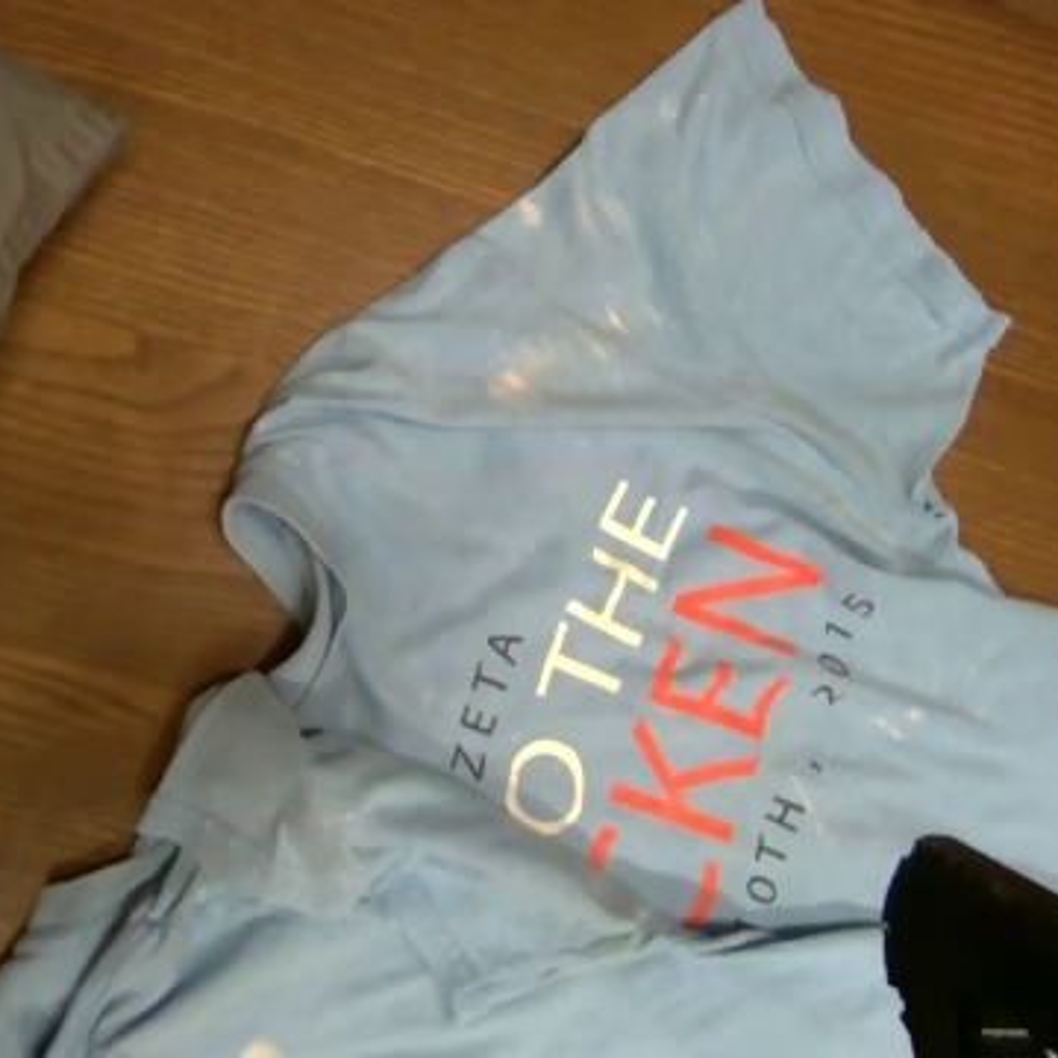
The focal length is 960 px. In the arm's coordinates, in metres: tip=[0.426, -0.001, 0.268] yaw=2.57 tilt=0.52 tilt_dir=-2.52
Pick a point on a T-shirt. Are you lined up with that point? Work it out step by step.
T-shirt: pixel (595, 524)
Spot straight below the gripper: (292, 637)
Gap right in the picture: about 0.119 m
Gap up in the picture: about 0.044 m
Picture right, in the arm's axes = (cos(yaw), sin(yaw)) = (cos(2.57), sin(2.57)) = (-0.841, 0.541)
Picture up, in the arm's axes = (-sin(yaw), cos(yaw)) = (-0.541, -0.841)
Move = gap right * picture right + gap up * picture up = 0.119 * (-0.841, 0.541) + 0.044 * (-0.541, -0.841) = (-0.124, 0.027) m
Goal = tip + move = (0.426, -0.001) + (-0.124, 0.027) = (0.302, 0.026) m
Length of the move = sqrt((-0.124)^2 + 0.027^2) = 0.127 m
Lined up (within 0.02 m)? 0.127 >= 0.02, so no
